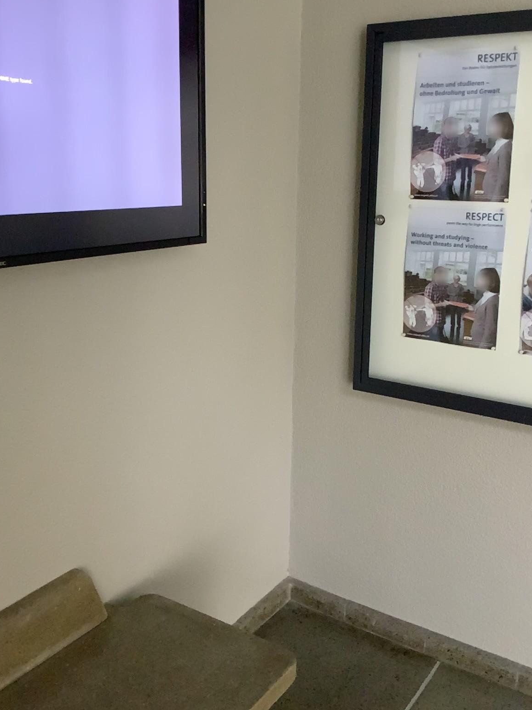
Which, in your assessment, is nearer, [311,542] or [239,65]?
[239,65]

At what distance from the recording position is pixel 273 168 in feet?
7.65

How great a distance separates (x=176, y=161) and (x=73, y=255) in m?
0.38

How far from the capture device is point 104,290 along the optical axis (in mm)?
1811

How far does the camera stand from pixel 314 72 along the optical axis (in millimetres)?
2302

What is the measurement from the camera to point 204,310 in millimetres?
2151

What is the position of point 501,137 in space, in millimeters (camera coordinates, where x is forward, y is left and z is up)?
(2014, -660, 609)

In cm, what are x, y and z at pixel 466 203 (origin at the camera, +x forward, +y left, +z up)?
(212, -59, 44)

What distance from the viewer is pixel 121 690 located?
1.65 m

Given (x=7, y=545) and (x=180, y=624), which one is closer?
(x=7, y=545)

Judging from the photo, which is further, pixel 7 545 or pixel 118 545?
pixel 118 545

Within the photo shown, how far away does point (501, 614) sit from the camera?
2342mm

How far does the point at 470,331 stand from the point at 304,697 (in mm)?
1210

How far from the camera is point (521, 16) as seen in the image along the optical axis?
1906 millimetres

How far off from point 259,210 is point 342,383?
0.65 metres

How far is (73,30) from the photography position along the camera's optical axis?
4.92 ft

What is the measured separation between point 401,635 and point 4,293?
1748 millimetres

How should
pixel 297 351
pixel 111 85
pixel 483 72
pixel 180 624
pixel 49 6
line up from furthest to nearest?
1. pixel 297 351
2. pixel 483 72
3. pixel 180 624
4. pixel 111 85
5. pixel 49 6

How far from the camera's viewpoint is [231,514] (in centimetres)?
244

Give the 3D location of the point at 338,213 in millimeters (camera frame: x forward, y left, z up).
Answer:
(2361, -237, 459)

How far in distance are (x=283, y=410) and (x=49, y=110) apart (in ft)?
4.66

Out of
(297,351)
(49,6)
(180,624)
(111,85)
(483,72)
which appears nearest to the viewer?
(49,6)

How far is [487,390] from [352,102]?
98 centimetres
